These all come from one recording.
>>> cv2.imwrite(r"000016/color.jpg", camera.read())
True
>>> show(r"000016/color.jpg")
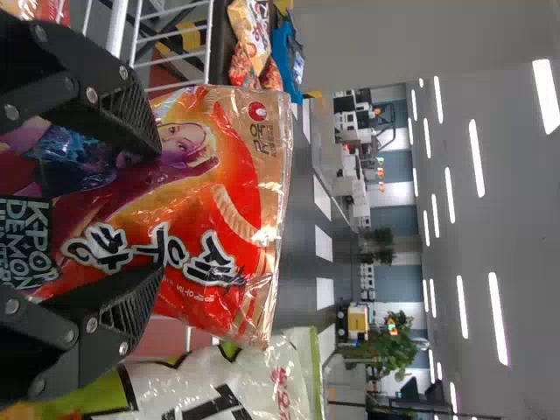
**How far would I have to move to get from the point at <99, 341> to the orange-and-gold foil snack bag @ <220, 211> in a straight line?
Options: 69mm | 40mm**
69mm

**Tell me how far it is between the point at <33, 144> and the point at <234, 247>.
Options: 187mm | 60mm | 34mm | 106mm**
106mm

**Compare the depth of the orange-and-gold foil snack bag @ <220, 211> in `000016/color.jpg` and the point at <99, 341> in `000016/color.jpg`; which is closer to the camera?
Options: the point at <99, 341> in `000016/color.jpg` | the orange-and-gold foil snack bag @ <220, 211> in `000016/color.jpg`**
the point at <99, 341> in `000016/color.jpg`

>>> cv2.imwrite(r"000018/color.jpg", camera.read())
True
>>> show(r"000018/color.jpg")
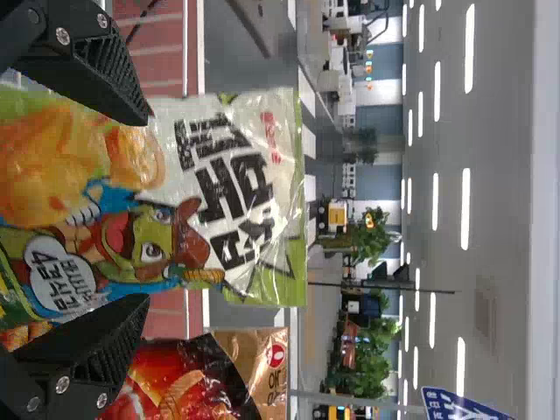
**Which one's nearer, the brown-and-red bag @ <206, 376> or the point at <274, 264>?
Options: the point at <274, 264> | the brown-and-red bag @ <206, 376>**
the brown-and-red bag @ <206, 376>

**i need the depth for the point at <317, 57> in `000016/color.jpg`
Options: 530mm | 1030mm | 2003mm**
2003mm

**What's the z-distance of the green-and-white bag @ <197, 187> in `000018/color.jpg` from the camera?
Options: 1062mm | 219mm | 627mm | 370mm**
219mm

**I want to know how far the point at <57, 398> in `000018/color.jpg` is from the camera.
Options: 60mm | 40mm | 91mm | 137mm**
91mm

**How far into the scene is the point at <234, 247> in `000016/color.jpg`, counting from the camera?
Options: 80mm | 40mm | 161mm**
161mm

